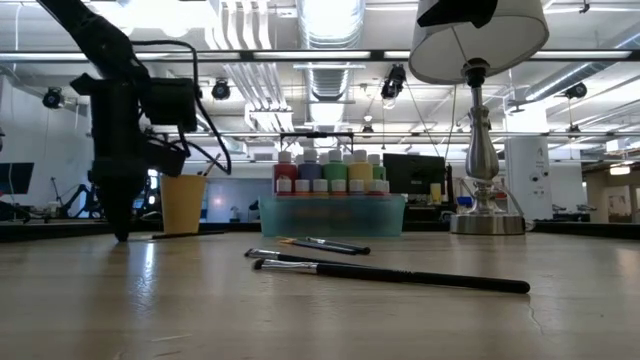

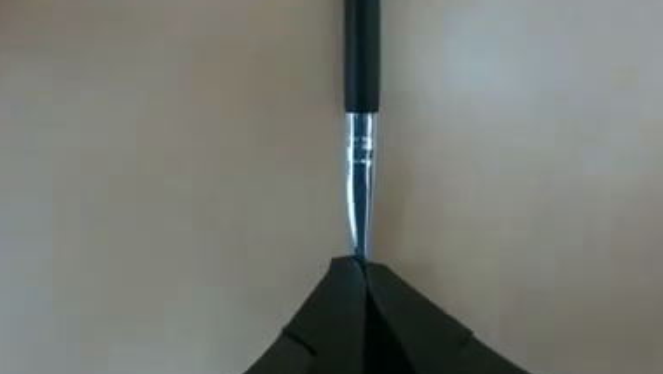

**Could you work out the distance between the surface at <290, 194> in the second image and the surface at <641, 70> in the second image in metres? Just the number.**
0.065

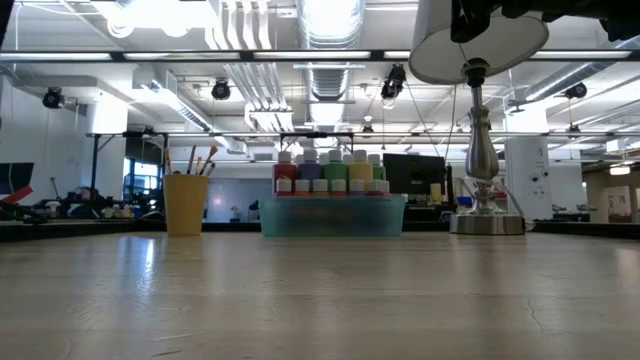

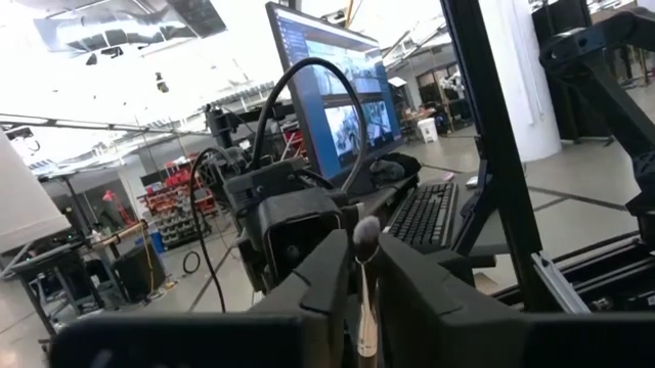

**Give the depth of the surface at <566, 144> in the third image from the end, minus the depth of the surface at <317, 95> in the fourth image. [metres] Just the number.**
-0.687

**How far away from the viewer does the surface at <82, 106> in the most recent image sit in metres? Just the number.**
4.387

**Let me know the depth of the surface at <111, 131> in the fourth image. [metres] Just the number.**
4.639

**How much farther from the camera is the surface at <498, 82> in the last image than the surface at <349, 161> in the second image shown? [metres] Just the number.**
0.339

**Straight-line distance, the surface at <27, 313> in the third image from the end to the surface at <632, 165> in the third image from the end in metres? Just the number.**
0.116

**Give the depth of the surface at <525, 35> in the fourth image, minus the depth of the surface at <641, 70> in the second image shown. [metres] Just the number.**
3.577

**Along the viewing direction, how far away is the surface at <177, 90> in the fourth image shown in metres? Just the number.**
4.811

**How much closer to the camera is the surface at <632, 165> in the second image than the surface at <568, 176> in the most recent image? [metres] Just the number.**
3.171

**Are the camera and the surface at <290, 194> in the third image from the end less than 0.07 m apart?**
Nope

